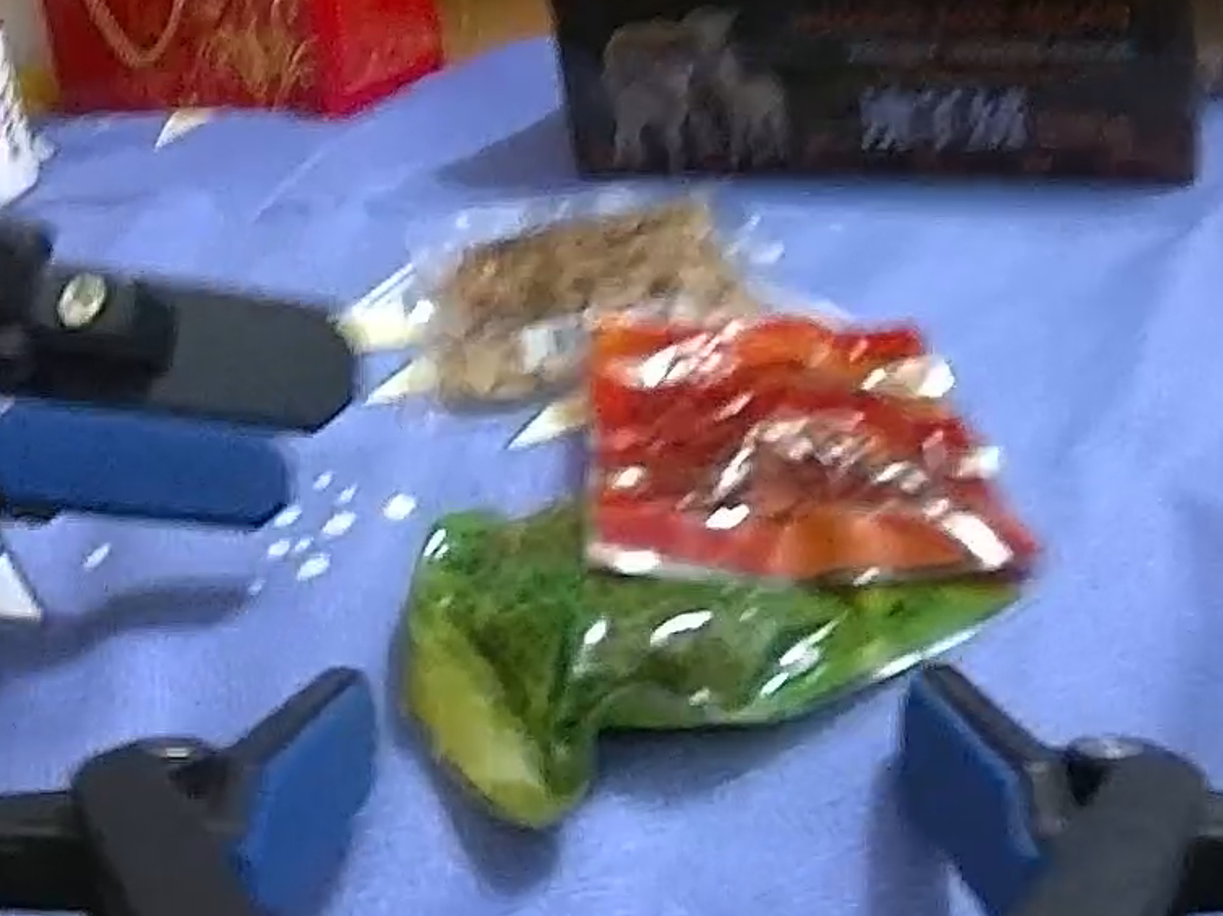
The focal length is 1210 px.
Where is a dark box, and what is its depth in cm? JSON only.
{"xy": [938, 25], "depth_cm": 32.8}
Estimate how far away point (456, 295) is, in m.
0.31
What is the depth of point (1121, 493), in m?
0.19
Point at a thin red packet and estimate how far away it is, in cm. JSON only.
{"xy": [793, 449], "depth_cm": 19.6}
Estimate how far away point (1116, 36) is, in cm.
30.9
